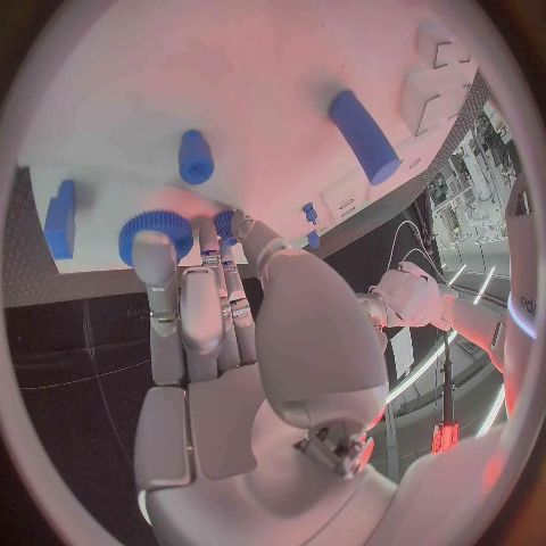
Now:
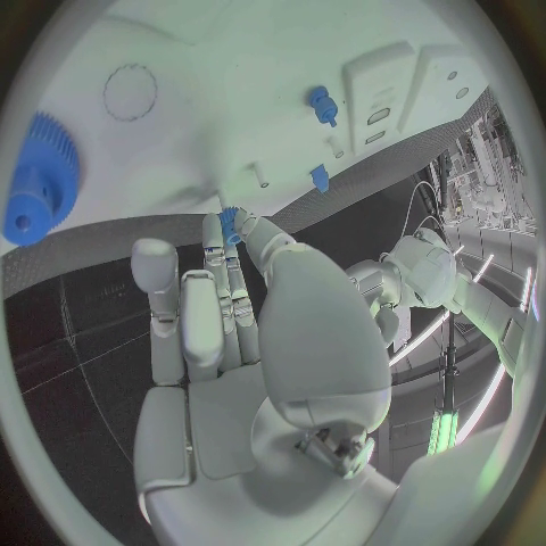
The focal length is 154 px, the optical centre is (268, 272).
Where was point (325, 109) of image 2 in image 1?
[308, 217]
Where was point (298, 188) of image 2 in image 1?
[296, 246]
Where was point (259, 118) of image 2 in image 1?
[273, 222]
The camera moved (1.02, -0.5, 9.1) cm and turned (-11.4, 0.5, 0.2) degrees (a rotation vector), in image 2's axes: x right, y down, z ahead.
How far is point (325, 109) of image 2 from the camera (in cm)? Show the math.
In image 1: (308, 217)
Lens distortion: too large to triangulate
Depth ≈ 7.2 cm
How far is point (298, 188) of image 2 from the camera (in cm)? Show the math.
In image 1: (296, 246)
Lens distortion: too large to triangulate
Depth ≈ 22.5 cm
